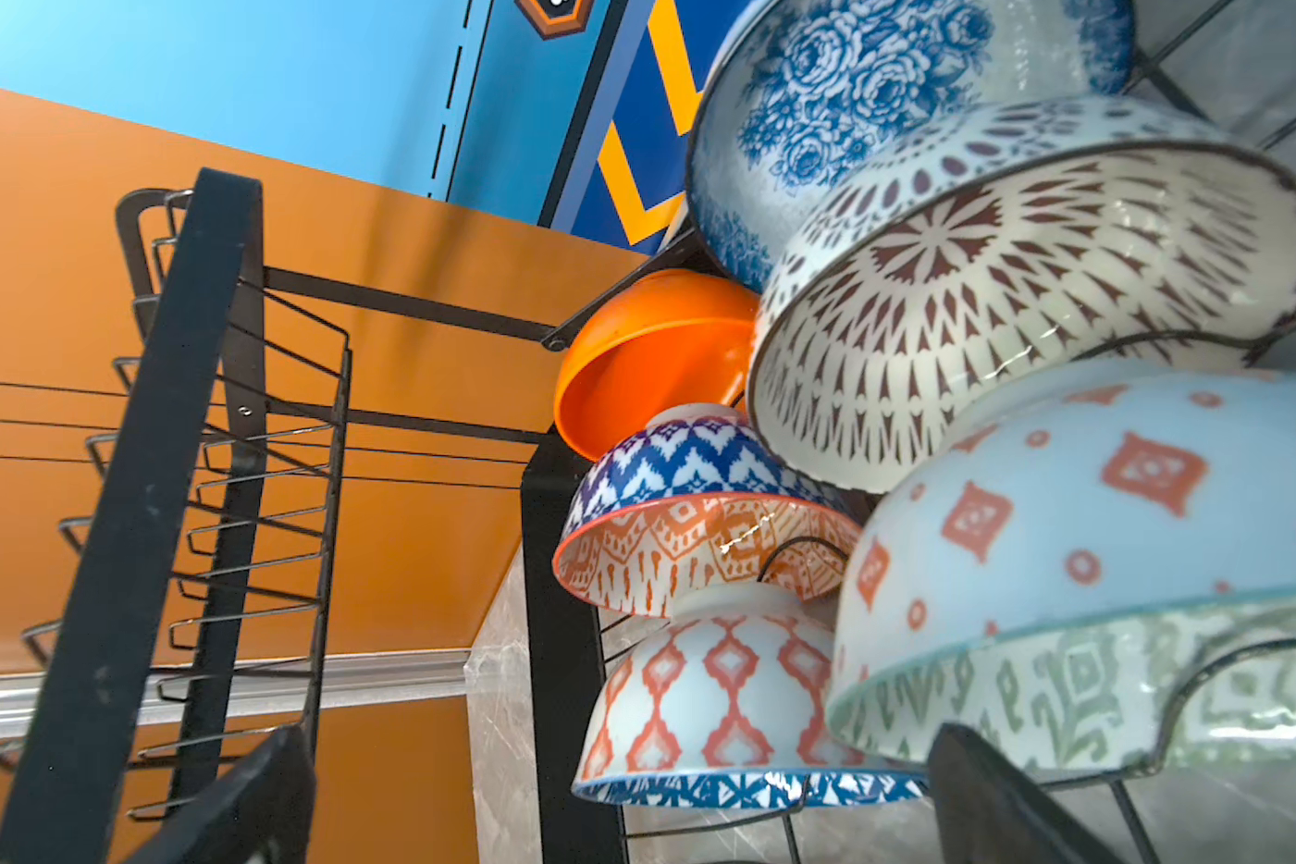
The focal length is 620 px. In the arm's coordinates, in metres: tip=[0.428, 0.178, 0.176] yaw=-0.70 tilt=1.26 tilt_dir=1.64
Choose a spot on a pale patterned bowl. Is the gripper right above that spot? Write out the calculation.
Pale patterned bowl: at (1050, 228)
Spot straight below the gripper: (1165, 687)
Gap right in the picture ≈ 0.012 m (as if seen from straight overhead; perspective puts the point's pixel left of the landing spot)
Gap up in the picture ≈ 0.110 m
Picture right, in the arm's axes = (cos(yaw), sin(yaw)) = (cos(-0.70), sin(-0.70)) = (0.765, -0.644)
Picture up, in the arm's axes = (-sin(yaw), cos(yaw)) = (0.644, 0.765)
Move = gap right × picture right + gap up × picture up = 0.012 × (0.765, -0.644) + 0.110 × (0.644, 0.765) = (0.080, 0.076) m
New position = tip + move = (0.428, 0.178) + (0.080, 0.076) = (0.508, 0.254) m
Length of the move = √(0.080² + 0.076²) = 0.110 m
Lined up (within 0.02 m)? 0.110 ≥ 0.02, so no
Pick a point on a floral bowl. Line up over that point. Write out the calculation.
Floral bowl: at (951, 5)
Spot straight below the gripper: (1165, 687)
Gap right in the picture ≈ 0.001 m
Gap up in the picture ≈ 0.188 m
Picture right, in the arm's axes = (cos(yaw), sin(yaw)) = (cos(-0.70), sin(-0.70)) = (0.765, -0.644)
Picture up, in the arm's axes = (-sin(yaw), cos(yaw)) = (0.644, 0.765)
Move = gap right × picture right + gap up × picture up = 0.001 × (0.765, -0.644) + 0.188 × (0.644, 0.765) = (0.122, 0.143) m
New position = tip + move = (0.428, 0.178) + (0.122, 0.143) = (0.550, 0.321) m
Length of the move = √(0.122² + 0.143²) = 0.188 m
Lined up to begin with (within 0.02 m)? 0.188 ≥ 0.02, so no
